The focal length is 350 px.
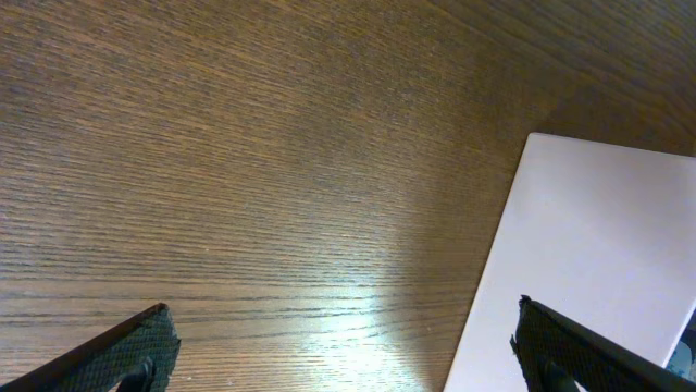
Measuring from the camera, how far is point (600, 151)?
6.37 inches

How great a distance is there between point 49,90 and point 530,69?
20.9 cm

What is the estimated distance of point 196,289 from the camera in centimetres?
15.3

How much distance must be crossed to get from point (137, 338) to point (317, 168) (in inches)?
3.79

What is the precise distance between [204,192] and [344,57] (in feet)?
0.261

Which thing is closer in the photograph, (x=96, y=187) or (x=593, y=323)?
(x=96, y=187)

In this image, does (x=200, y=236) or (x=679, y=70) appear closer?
(x=200, y=236)

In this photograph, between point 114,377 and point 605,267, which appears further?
point 605,267

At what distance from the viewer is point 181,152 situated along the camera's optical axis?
0.135m

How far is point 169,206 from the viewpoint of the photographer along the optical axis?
0.139 m

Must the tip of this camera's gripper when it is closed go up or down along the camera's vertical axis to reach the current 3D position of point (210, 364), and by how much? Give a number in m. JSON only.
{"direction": "down", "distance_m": 0.045}

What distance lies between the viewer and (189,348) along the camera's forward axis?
0.159 metres

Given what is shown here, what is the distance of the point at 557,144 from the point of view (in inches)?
7.15

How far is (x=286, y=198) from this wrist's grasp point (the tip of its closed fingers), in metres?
0.074

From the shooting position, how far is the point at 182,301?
15.2 centimetres

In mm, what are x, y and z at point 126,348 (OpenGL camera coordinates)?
(-47, -32, -74)

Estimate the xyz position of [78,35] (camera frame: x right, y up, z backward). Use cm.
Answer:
(-8.8, 5.2, -11.3)

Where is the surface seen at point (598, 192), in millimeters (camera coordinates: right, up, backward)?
(114, 2, -160)

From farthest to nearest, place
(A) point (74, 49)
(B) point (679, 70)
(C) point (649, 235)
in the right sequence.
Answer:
(B) point (679, 70), (C) point (649, 235), (A) point (74, 49)

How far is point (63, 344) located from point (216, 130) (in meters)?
0.105

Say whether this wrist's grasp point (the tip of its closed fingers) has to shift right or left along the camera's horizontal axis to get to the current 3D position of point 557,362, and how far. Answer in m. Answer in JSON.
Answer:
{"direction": "right", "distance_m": 0.047}

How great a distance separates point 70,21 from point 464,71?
0.515 feet

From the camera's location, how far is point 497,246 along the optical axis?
20.9 centimetres

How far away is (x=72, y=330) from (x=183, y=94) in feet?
0.339

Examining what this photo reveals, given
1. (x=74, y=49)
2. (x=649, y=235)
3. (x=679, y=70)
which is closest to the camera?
(x=74, y=49)

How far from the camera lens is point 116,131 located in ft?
0.410

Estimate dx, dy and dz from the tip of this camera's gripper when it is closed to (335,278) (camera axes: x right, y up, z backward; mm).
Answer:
(-6, -7, -82)
